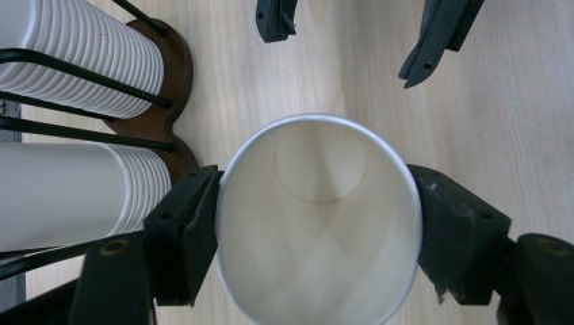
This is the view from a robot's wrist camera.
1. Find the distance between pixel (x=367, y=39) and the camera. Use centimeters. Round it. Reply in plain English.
In camera coordinates, pixel (x=367, y=39) has a depth of 21 cm.
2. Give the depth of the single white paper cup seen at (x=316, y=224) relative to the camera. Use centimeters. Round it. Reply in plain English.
The single white paper cup seen at (x=316, y=224) appears at a camera distance of 15 cm.
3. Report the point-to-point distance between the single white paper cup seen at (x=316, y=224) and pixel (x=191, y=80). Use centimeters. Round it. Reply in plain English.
The distance of the single white paper cup seen at (x=316, y=224) from pixel (x=191, y=80) is about 17 cm.
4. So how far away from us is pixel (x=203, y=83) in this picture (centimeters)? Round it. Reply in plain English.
Along the camera's viewing axis, pixel (x=203, y=83) is 25 cm out.
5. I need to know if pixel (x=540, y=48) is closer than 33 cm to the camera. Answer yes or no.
yes
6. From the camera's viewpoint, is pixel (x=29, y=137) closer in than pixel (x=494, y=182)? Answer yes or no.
no
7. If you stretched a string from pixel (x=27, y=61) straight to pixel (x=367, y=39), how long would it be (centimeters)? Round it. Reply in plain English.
Pixel (x=27, y=61) and pixel (x=367, y=39) are 20 cm apart.
